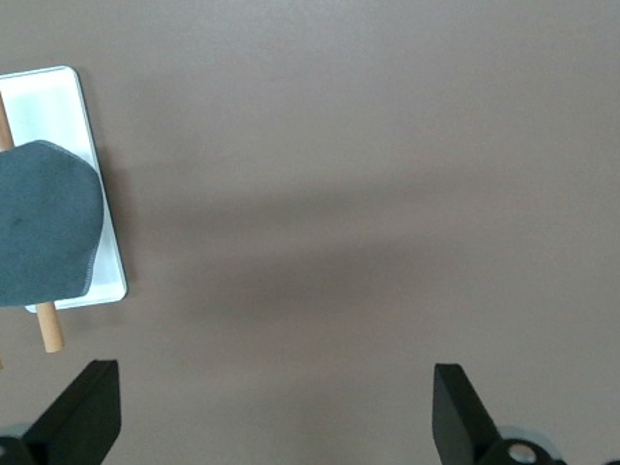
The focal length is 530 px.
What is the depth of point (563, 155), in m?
0.529
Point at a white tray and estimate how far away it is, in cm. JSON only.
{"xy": [44, 104], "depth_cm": 51.2}
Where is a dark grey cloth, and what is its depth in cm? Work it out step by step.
Location: (11, 220)
Opposite edges: (4, 153), (20, 304)
Span in pixels = sqrt((20 - 4)^2 + (304 - 153)^2) = 152 px
True span: about 12.0 cm
Depth = focal length * true span / span in pixels = 530 * 12.0 / 152 = 41.8 cm
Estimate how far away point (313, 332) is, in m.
0.560
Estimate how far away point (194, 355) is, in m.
0.563
